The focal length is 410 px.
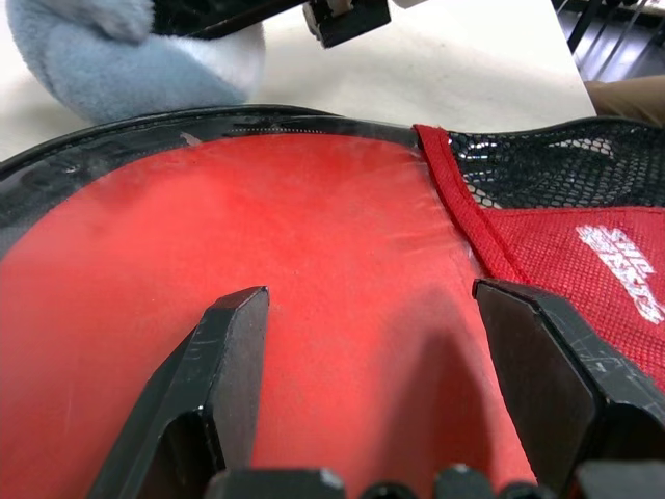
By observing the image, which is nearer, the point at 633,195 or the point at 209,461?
the point at 209,461

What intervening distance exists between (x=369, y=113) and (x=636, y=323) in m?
0.150

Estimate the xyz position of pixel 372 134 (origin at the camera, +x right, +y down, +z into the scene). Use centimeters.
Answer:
(1.7, -4.8, 16.7)

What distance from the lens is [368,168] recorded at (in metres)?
0.156

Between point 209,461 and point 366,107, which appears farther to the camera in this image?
point 366,107

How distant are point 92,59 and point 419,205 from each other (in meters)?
0.120

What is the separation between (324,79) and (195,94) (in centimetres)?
9.6

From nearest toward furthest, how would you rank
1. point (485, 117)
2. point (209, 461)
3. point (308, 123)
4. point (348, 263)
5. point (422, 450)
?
1. point (209, 461)
2. point (422, 450)
3. point (348, 263)
4. point (308, 123)
5. point (485, 117)

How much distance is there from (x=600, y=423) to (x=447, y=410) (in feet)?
0.143

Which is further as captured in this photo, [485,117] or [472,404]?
[485,117]

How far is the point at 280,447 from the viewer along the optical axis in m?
0.091

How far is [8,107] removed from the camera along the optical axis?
177 mm

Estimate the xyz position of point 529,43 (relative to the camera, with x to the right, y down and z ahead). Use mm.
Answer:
(141, -149, 289)

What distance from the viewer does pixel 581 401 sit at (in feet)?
0.205

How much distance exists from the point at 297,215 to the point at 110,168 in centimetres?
6.5

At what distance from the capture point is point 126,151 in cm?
14.2

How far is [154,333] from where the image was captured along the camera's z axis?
0.107m

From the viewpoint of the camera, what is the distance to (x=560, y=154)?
16.8cm

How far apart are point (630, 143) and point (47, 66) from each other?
22.8 centimetres

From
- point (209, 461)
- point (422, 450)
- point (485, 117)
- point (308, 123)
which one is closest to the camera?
point (209, 461)

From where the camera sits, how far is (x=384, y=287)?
0.124 metres

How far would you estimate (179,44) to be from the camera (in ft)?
0.451

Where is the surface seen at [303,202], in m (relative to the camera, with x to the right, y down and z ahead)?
(-0.010, -0.017, 0.141)
